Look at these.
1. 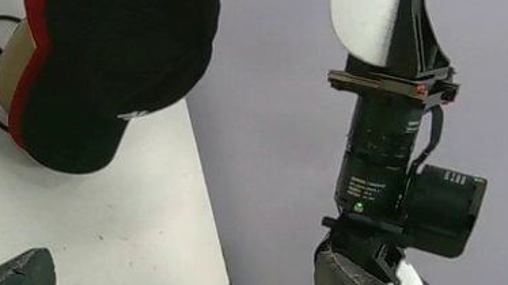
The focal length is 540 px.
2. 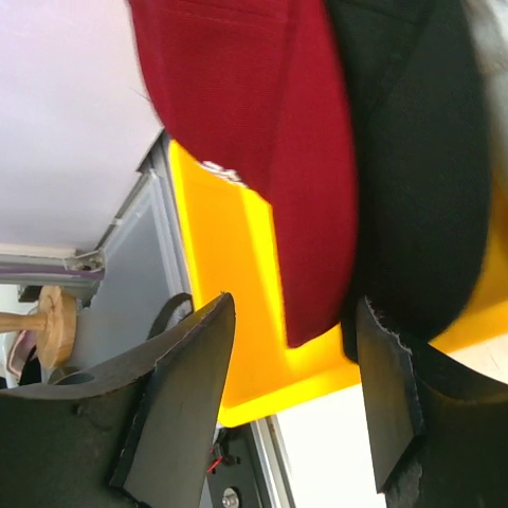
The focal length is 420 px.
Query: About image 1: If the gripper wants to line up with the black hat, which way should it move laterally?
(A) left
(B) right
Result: A
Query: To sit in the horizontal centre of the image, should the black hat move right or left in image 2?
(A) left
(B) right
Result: A
